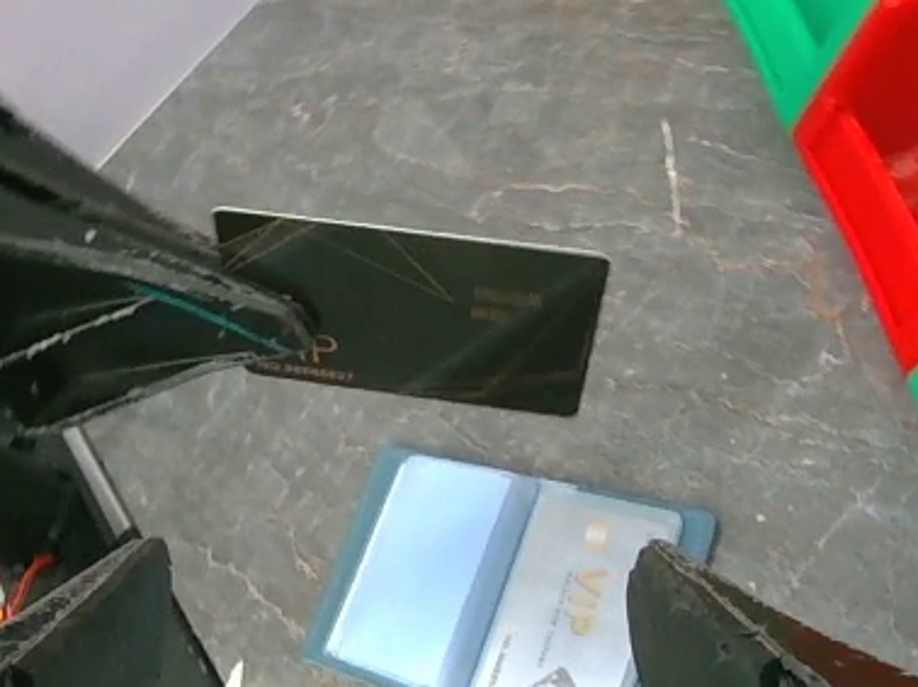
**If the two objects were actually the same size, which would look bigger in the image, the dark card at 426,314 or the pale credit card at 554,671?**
the dark card

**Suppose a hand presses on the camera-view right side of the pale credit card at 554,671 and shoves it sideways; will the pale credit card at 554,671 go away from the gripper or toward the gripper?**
toward the gripper

